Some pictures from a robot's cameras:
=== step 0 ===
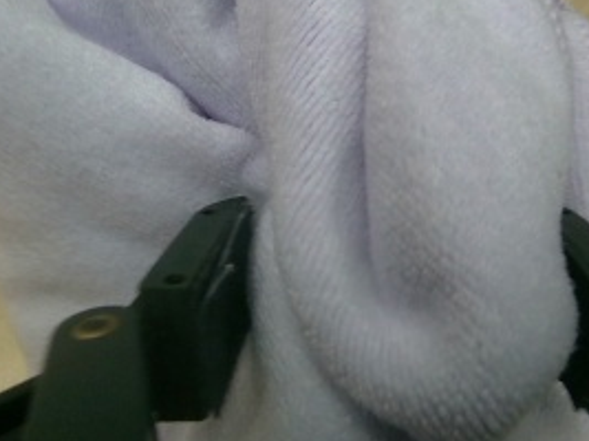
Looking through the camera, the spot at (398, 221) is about 6.7 cm away.
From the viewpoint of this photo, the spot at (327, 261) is 7.2 cm away.
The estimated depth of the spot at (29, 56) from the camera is 10.7 cm.
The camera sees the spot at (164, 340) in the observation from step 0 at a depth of 7.2 cm.
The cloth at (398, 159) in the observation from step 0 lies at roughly 6.7 cm from the camera.
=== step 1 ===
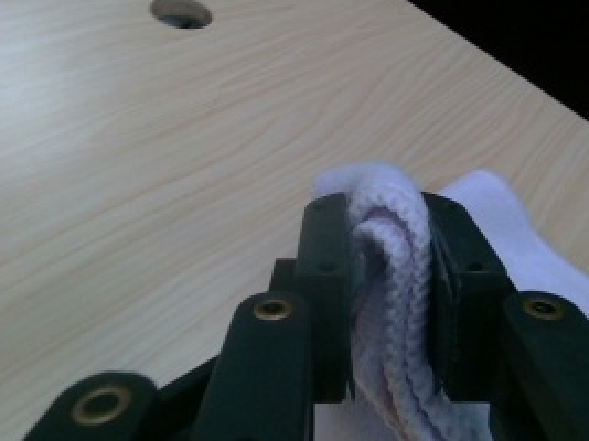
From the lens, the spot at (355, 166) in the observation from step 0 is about 7.3 cm away.
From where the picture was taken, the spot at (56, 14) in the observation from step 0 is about 11.5 cm away.
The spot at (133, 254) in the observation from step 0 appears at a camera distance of 11.7 cm.
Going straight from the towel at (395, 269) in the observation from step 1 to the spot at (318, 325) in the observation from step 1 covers 2.3 cm.
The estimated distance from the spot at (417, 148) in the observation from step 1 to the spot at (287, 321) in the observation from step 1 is 31.2 cm.
